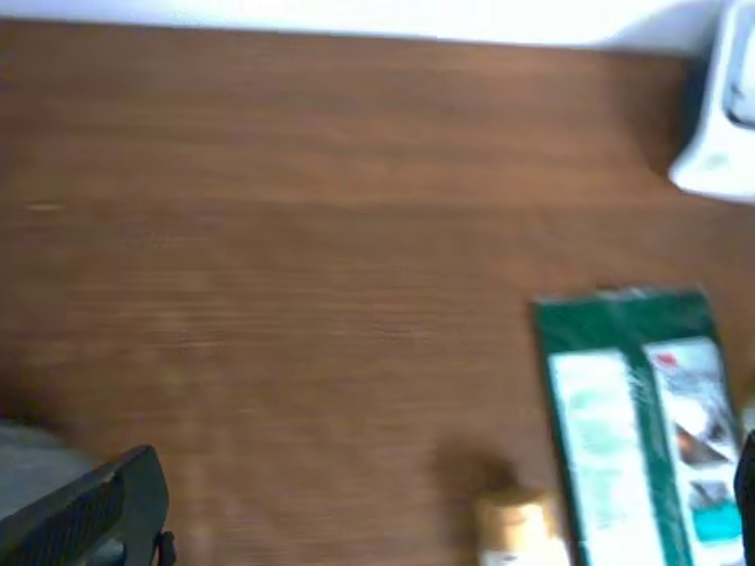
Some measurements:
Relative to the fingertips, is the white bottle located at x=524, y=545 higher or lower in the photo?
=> The white bottle located at x=524, y=545 is lower in the photo.
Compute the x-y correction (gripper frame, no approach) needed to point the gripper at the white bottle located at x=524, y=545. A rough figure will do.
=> The alignment correction needed for the white bottle located at x=524, y=545 in the gripper frame is 51 millimetres to the right and 206 millimetres down.
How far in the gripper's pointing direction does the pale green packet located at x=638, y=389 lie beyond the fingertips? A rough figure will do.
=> Approximately 237 millimetres.
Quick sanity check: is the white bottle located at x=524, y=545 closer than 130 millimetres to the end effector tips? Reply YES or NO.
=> NO
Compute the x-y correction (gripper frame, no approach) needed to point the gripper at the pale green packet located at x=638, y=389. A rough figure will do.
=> The in-plane displacement from the gripper axis to the pale green packet located at x=638, y=389 amounts to 142 millimetres to the right and 162 millimetres down.
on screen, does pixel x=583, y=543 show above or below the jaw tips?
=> Pixel x=583, y=543 appears below the jaw tips in the picture.
